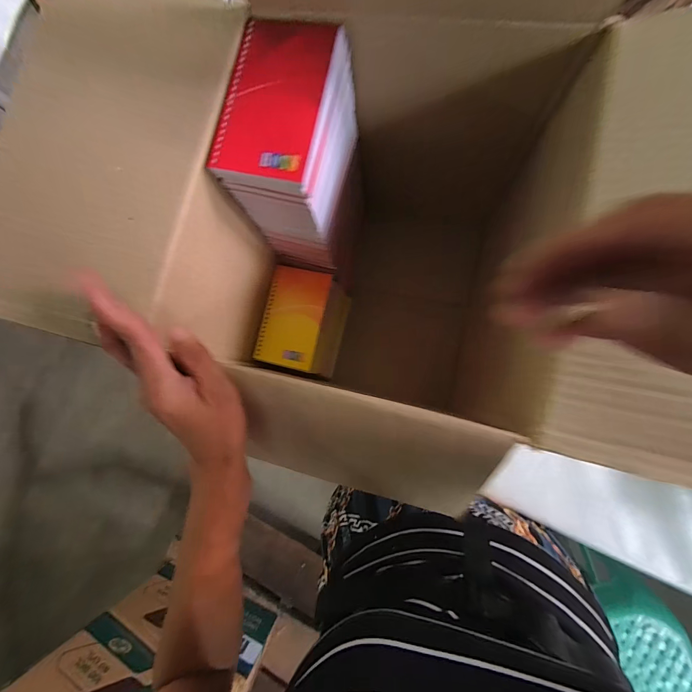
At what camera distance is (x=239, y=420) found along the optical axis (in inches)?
9.50

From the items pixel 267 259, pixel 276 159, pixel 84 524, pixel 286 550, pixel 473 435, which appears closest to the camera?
pixel 473 435

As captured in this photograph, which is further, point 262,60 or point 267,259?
point 267,259

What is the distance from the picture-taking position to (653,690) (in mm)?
617

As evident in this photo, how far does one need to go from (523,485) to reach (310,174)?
0.517 meters

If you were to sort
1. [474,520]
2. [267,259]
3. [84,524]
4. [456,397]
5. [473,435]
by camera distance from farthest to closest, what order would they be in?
1. [84,524]
2. [456,397]
3. [267,259]
4. [474,520]
5. [473,435]

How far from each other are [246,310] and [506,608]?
0.390m

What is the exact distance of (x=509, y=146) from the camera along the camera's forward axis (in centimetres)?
35.9

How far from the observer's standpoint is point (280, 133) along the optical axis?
0.859ft

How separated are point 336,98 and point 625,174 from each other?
0.737ft

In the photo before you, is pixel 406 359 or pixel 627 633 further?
pixel 627 633

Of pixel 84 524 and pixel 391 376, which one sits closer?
pixel 391 376

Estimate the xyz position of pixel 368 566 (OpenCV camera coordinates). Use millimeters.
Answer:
(23, 227, 333)

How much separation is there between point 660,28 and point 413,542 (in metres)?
0.441

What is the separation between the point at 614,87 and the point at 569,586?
0.417m

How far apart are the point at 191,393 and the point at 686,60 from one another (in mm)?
378

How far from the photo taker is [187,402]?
0.217m

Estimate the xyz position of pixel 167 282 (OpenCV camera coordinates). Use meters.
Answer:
(-0.142, -0.051, 0.259)

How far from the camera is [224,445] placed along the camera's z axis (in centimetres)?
23.7

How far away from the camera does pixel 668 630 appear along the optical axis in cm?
63.6

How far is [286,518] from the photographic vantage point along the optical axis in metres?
1.296

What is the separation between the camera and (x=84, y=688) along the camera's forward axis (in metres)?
0.744

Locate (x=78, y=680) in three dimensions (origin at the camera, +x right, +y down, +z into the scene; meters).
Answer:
(-0.623, 0.778, 0.746)
